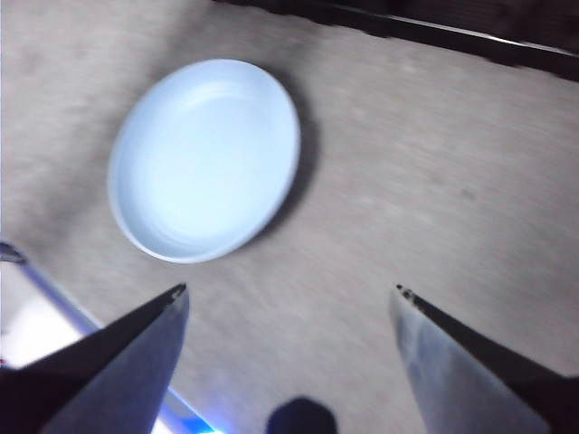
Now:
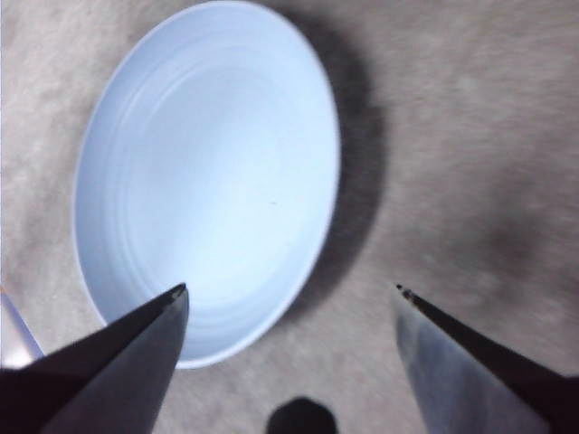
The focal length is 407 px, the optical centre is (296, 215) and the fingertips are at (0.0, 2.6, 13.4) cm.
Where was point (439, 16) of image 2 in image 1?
[344, 79]
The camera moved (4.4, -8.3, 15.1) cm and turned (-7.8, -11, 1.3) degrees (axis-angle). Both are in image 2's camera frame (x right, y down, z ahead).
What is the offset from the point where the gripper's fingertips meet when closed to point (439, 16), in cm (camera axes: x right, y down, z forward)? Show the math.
Match in image 1: (344, 79)
Lens distortion: small, but the shift is too small to rely on once the turn is undone
Depth ≈ 18.3 cm
Right of the camera = (x - centre x) * depth / focal length = (439 - 296) * 18.3 / 407 = 6.4 cm
Down from the camera = (y - centre y) * depth / focal length = (16 - 215) * 18.3 / 407 = -8.9 cm
From the fingertips = (right, down, depth) - fingertips = (6.4, -8.9, 18.3) - (0.0, 2.6, 13.4) = (6.4, -11.5, 4.9) cm
Between the fingers? no
